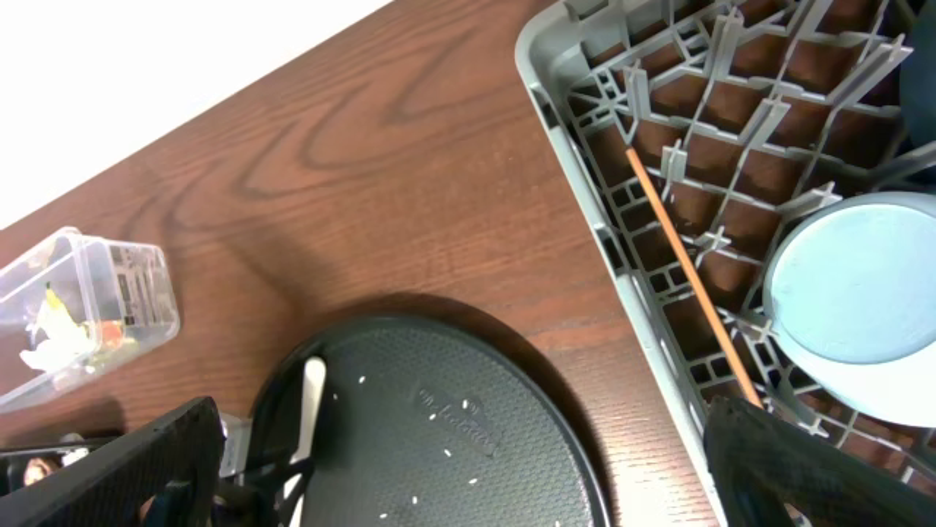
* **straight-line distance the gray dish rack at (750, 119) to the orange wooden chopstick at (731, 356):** 160 mm
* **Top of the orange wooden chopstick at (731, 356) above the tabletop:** 29 mm
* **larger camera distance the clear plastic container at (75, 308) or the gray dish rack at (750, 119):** the clear plastic container
